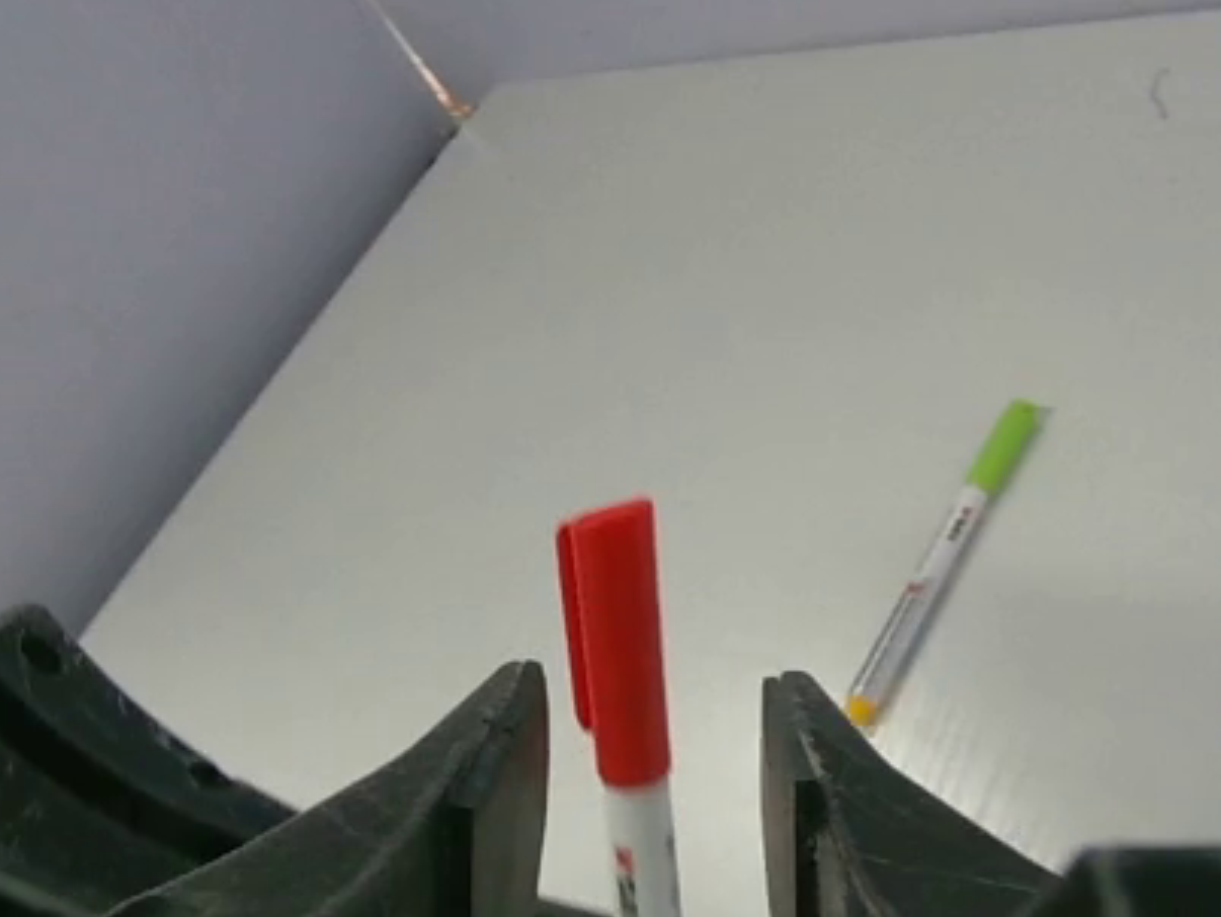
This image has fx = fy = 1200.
Since the red cap at (608,587) won't move, the light green cap at (1015,426) must go to the left in the image to meet it.
the light green cap at (1015,426) is the destination; in depth from the camera, the red cap at (608,587) goes farther
Considering only the image's vertical axis, the way the red cap at (608,587) lies from the light green cap at (1015,426) is down.
